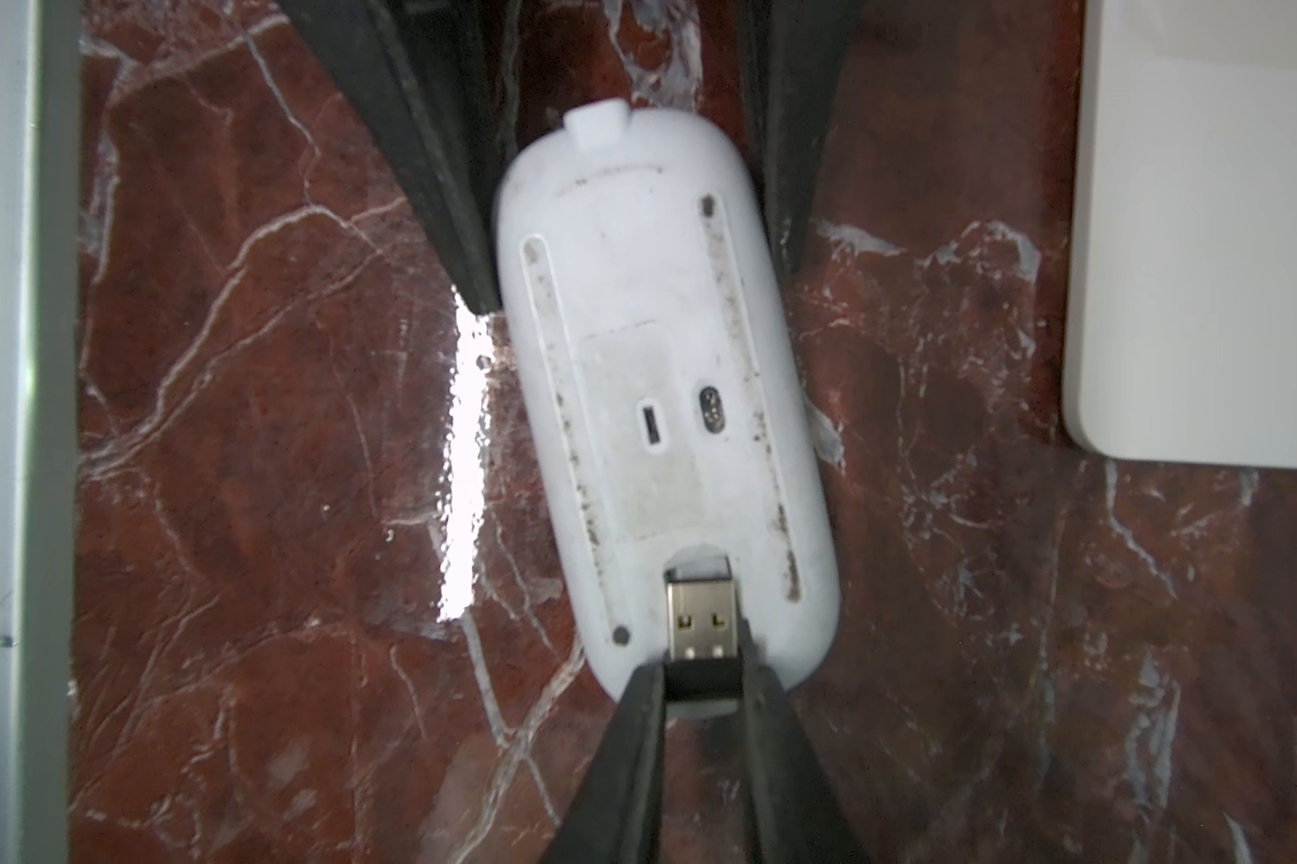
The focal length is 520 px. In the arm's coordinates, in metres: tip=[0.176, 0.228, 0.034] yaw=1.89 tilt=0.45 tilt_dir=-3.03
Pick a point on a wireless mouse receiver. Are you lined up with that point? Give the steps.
Wireless mouse receiver: at (700, 622)
Where the gripper would land: (704, 691)
Gap right in the image ≈ -0.002 m
Gap up in the image ≈ 0.013 m
Image right, in the arm's axes = (cos(yaw), sin(yaw)) = (cos(1.89), sin(1.89)) = (-0.314, 0.949)
Image up, in the arm's axes = (-sin(yaw), cos(yaw)) = (-0.949, -0.314)
Move = gap right * image right + gap up * image up = -0.002 * (-0.314, 0.949) + 0.013 * (-0.949, -0.314) = (-0.012, -0.006) m
New position = tip + move = (0.176, 0.228) + (-0.012, -0.006) = (0.164, 0.222) m
Distance to move = sqrt((-0.012)^2 + (-0.006)^2) = 0.013 m
Lined up (within 0.02 m)? 0.013 < 0.02, so yes
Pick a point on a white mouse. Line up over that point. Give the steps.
White mouse: at (655, 327)
Where the gripper would land: (704, 691)
Gap right in the image ≈ -0.010 m
Gap up in the image ≈ 0.063 m
Image right, in the arm's axes = (cos(yaw), sin(yaw)) = (cos(1.89), sin(1.89)) = (-0.314, 0.949)
Image up, in the arm's axes = (-sin(yaw), cos(yaw)) = (-0.949, -0.314)
Move = gap right * image right + gap up * image up = -0.010 * (-0.314, 0.949) + 0.063 * (-0.949, -0.314) = (-0.057, -0.029) m
New position = tip + move = (0.176, 0.228) + (-0.057, -0.029) = (0.119, 0.199) m
Distance to move = sqrt((-0.057)^2 + (-0.029)^2) = 0.064 m
Lined up to begin with (within 0.02 m)? 0.064 >= 0.02, so no
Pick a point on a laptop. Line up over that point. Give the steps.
Laptop: at (1266, 264)
Where the gripper would land: (704, 691)
Gap right in the image ≈ 0.130 m
Gap up in the image ≈ 0.080 m
Image right, in the arm's axes = (cos(yaw), sin(yaw)) = (cos(1.89), sin(1.89)) = (-0.314, 0.949)
Image up, in the arm's axes = (-sin(yaw), cos(yaw)) = (-0.949, -0.314)
Move = gap right * image right + gap up * image up = 0.130 * (-0.314, 0.949) + 0.080 * (-0.949, -0.314) = (-0.117, 0.098) m
New position = tip + move = (0.176, 0.228) + (-0.117, 0.098) = (0.059, 0.326) m
Distance to move = sqrt((-0.117)^2 + 0.098^2) = 0.153 m
Lined up to begin with (within 0.02 m)? 0.153 >= 0.02, so no
